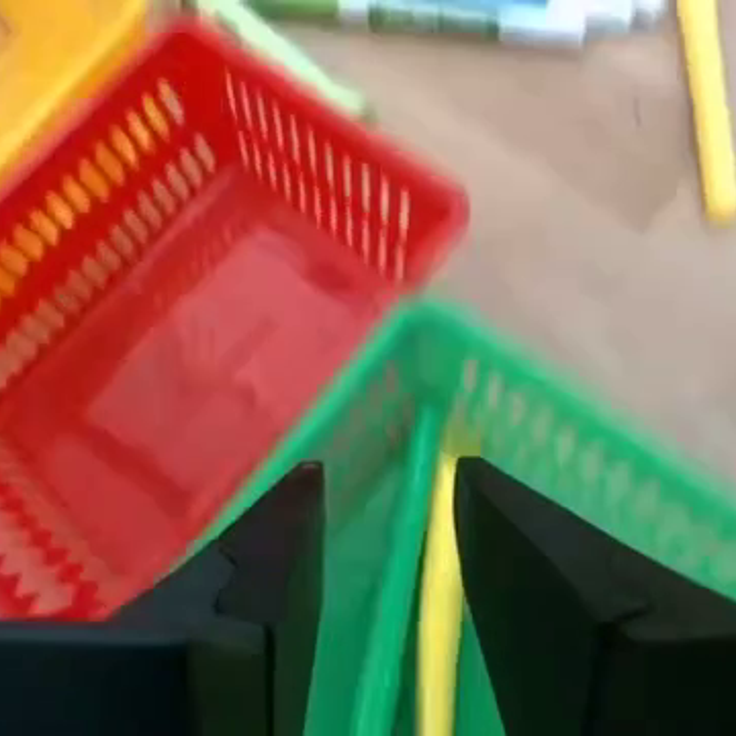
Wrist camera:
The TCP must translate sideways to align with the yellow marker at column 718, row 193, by 4.4 in right.
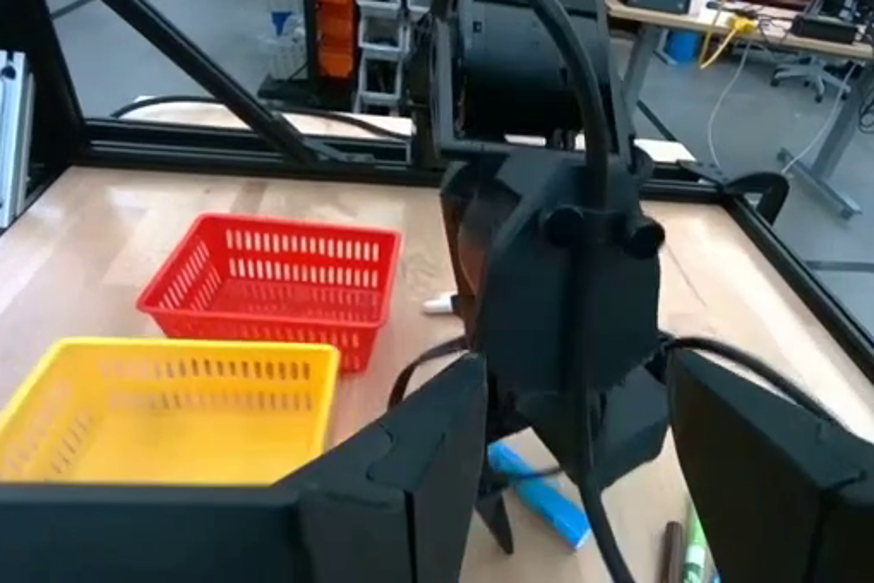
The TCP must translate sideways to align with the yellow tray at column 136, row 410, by 9.7 in left.
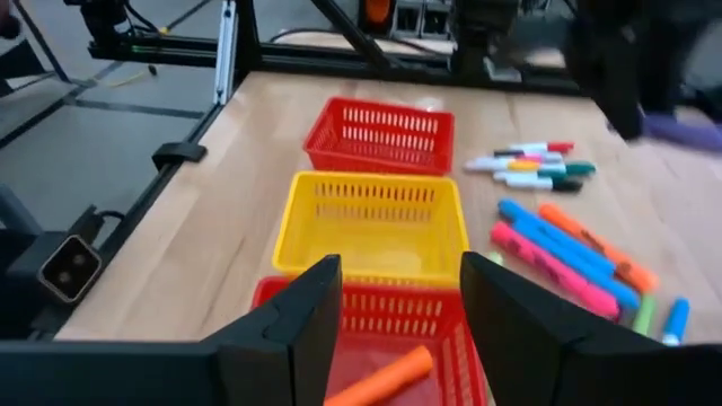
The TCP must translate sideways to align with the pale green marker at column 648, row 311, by 8.9 in right.
